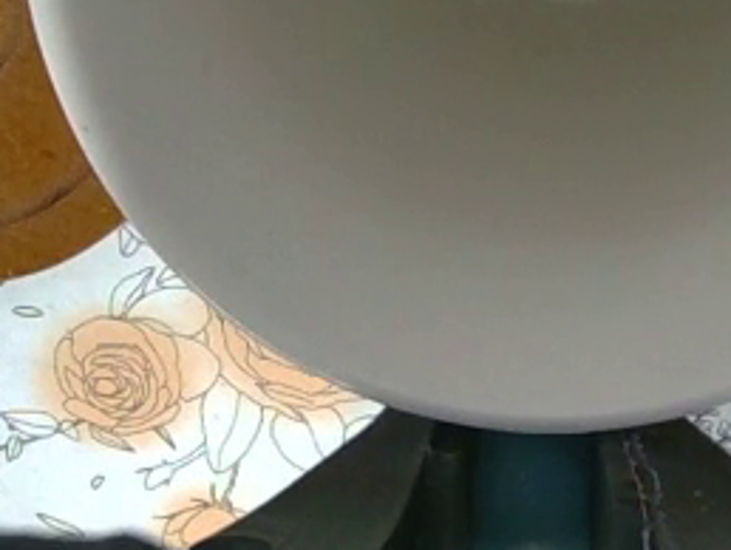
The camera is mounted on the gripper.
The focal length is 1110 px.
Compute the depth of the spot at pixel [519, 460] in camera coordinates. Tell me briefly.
Estimated at 11.9 cm.
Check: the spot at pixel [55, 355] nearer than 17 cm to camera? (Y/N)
N
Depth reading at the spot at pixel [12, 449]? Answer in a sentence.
Its depth is about 24.7 cm.
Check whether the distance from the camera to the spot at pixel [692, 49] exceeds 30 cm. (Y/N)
N
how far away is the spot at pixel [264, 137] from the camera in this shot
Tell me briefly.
Approximately 10.7 cm.
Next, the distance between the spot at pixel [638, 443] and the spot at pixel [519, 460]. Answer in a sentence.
That's roughly 2.2 cm.
